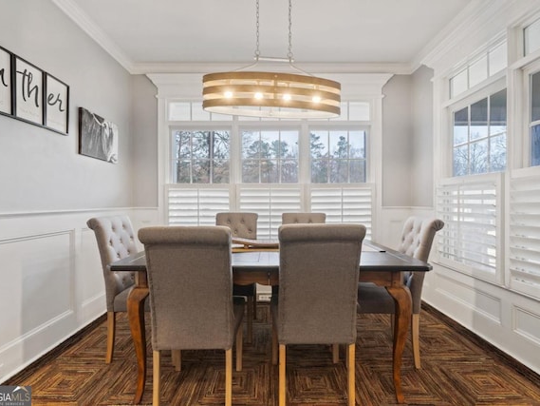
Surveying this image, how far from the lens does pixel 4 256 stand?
2281 mm

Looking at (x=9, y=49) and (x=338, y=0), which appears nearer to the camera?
(x=9, y=49)

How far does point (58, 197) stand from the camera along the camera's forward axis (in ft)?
9.46

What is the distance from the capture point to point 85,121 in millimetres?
3287

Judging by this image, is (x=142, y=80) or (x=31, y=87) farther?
(x=142, y=80)

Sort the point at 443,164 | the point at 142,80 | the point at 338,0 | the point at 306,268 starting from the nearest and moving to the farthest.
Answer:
the point at 306,268
the point at 338,0
the point at 443,164
the point at 142,80

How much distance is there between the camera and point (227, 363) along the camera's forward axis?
192 centimetres

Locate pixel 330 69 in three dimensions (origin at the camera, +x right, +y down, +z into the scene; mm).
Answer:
(716, -1565, 4328)

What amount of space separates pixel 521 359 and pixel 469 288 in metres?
0.74

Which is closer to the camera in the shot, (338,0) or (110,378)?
(110,378)

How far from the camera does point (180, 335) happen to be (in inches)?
74.8

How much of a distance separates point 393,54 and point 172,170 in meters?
2.89

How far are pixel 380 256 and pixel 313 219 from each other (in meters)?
1.22

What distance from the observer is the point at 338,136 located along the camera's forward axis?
4.52 m

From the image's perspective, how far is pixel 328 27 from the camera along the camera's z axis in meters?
3.39

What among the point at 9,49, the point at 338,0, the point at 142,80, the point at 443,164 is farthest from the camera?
the point at 142,80

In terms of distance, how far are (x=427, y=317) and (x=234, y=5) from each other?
3.30m

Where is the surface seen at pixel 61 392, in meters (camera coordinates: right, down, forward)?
(-1.23, 1.11, 2.18)

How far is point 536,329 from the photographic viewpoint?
2.34 m

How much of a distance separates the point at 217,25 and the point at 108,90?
137 cm

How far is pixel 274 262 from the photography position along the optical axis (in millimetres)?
2156

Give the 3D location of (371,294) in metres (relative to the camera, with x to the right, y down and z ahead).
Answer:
(0.68, 0.61, 2.47)

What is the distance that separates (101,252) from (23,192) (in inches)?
25.8
